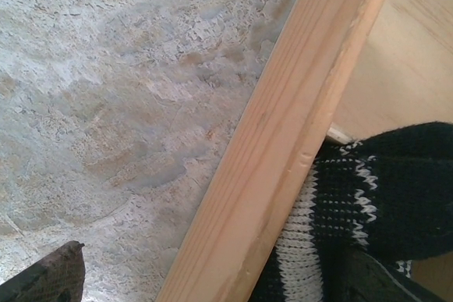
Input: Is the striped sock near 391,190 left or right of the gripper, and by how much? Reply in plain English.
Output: 4.6cm right or so.
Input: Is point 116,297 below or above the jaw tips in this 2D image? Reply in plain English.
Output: Point 116,297 appears below the jaw tips in the 2D image.
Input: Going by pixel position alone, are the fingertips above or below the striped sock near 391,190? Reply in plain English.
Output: The fingertips appear below the striped sock near 391,190 in the image.
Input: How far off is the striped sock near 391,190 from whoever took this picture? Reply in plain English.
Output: Estimated at 7.5cm.
